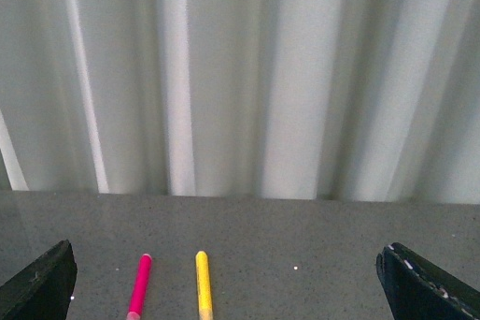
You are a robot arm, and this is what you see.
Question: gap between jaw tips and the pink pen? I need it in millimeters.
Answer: 362 millimetres

